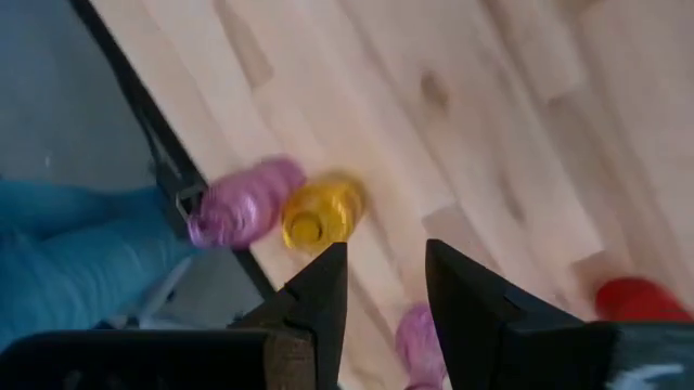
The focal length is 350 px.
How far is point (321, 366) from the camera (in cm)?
6.6
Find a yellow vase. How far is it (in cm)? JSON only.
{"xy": [323, 207], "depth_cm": 27.7}
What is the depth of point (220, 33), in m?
0.340
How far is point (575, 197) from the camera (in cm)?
30.9
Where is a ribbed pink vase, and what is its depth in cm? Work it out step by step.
Position in the image: (234, 218)
Edge pixels: (216, 183), (273, 224)
Apparent size = √((273 − 216)² + (224 − 183)²) = 70 px
Real size ≈ 5.7 cm
Depth = focal length × real size / apparent size = 350 × 5.7 / 70 = 28.5 cm
